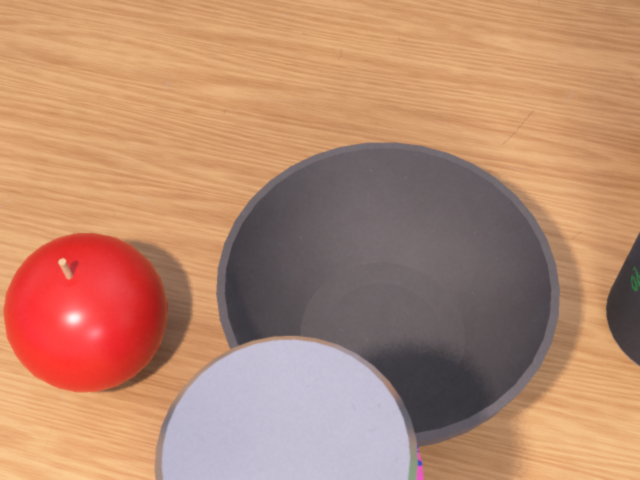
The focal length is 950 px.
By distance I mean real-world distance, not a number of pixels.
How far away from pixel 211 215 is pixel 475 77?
14.2cm

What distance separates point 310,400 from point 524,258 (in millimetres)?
153

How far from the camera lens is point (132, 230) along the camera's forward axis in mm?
407

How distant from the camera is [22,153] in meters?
0.430

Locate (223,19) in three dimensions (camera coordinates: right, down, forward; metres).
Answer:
(-0.048, -0.109, 0.471)

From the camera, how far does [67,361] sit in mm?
331

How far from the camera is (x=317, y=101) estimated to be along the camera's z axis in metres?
0.442

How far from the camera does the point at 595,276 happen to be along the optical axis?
1.284 feet

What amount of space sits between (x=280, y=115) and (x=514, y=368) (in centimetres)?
16.8

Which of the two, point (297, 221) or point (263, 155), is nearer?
point (297, 221)

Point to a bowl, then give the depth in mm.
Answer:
(399, 276), 388 mm

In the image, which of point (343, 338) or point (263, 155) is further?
point (263, 155)

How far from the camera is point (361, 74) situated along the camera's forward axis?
0.450 m

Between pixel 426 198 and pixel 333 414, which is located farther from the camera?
pixel 426 198

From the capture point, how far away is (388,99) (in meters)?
0.442

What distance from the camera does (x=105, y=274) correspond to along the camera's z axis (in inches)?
13.19

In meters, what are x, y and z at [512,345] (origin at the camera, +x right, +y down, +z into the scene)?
(0.071, 0.039, 0.350)

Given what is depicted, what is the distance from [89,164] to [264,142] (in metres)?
0.079
